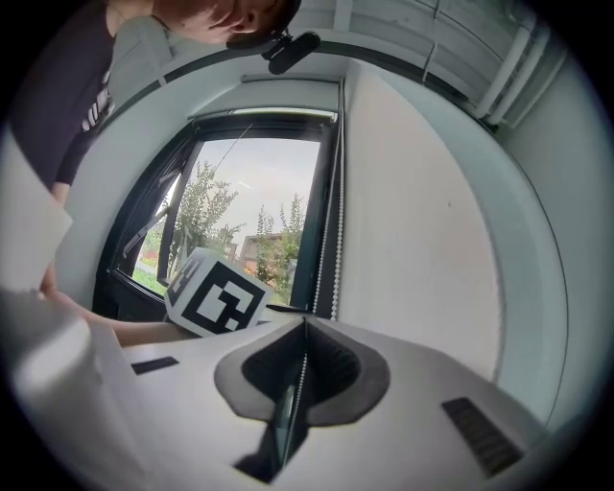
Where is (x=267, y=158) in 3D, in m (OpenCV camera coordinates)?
(-0.178, -0.372, 0.548)

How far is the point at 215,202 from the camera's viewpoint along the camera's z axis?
53.7 cm

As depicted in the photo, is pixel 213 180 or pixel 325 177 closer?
pixel 325 177

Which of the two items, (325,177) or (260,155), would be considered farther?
(260,155)

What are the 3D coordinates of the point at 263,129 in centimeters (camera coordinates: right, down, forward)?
(-20.4, -51.9, 52.9)

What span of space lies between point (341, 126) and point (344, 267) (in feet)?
1.679

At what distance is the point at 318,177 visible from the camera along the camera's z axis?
38.0 centimetres

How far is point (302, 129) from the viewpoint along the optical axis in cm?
52.3

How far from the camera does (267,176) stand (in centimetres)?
54.1

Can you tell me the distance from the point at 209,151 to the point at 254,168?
0.292 m

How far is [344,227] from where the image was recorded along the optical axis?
281 millimetres

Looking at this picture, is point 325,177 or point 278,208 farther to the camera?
point 278,208

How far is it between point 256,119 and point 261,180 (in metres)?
0.303

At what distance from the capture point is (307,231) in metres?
0.319

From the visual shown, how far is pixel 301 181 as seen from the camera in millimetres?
533

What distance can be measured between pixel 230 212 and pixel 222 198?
0.080 metres

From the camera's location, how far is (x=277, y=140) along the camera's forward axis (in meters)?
0.554
